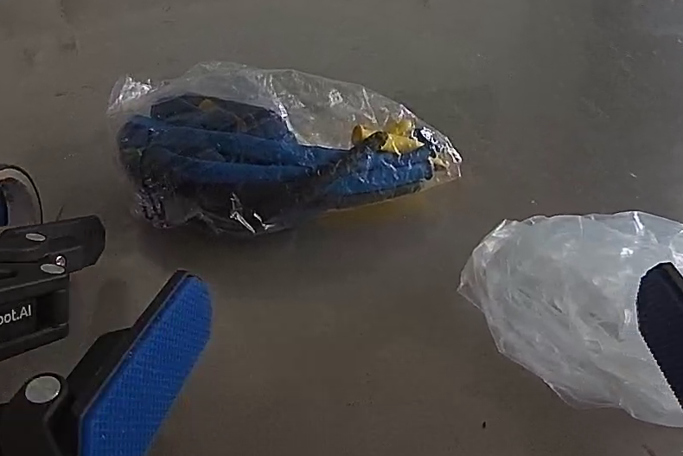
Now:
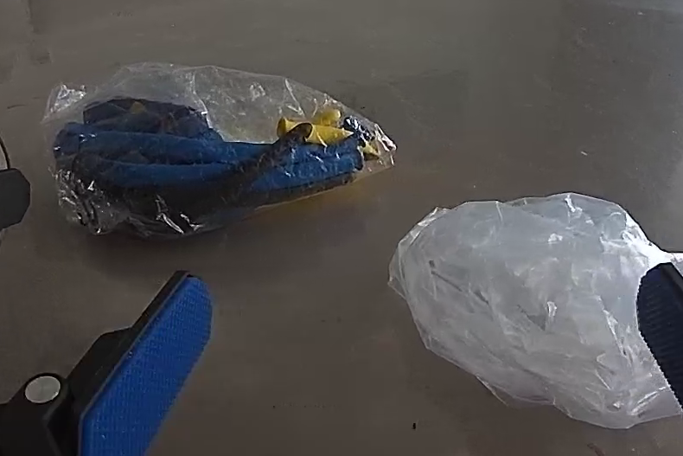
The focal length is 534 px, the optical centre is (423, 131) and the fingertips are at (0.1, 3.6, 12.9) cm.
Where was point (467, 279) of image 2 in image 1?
[540, 288]
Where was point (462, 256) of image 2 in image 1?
[540, 266]
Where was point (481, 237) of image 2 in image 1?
[560, 249]
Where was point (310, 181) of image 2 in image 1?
[382, 188]
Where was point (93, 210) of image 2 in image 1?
[161, 204]
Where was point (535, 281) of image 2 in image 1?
[612, 291]
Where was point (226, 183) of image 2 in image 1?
[302, 186]
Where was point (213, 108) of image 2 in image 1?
[290, 111]
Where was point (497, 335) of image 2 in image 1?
[571, 340]
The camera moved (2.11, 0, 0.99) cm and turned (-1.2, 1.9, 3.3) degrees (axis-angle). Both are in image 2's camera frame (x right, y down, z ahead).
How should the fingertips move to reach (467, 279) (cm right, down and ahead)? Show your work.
In image 1: (540, 288)
Lens distortion: too large to triangulate
Depth by eye ≈ 14.5 cm
Right of the camera = (x - centre x) × depth / focal length = (467 - 423) × 14.5 / 534 = 1.2 cm
Down from the camera = (y - centre y) × depth / focal length = (279 - 131) × 14.5 / 534 = 4.0 cm
Offset = (right, down, depth) - fingertips = (1.2, 4.0, 14.5) - (0.1, 3.6, 12.9) = (1.1, 0.4, 1.6) cm
Between the fingers? maybe
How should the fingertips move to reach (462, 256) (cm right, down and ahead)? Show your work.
In image 1: (540, 266)
Lens distortion: small
Corrected for the turn = (540, 266) rotated by (1.2, -1.9, -3.3) degrees = (528, 247)
Shift in x = 528 - 462 = 66 px
Pixels from centre = 528 - 423 = 105 px
Depth = (focal length × move right - pixels from centre × move ahead) / shift = (534 × 2.11 - 105 × 0.99) / 66 = (1126.74 - 103.95) / 66 = 1022.79 / 66 = 15.5 cm
Right of the camera = (x - centre x) × depth / focal length = (462 - 423) × 15.5 / 534 = 1.1 cm
Down from the camera = (y - centre y) × depth / focal length = (256 - 131) × 15.5 / 534 = 3.6 cm
Offset = (right, down, depth) - fingertips = (1.1, 3.6, 15.5) - (0.1, 3.6, 12.9) = (1.0, 0.0, 2.6) cm
Between the fingers? no
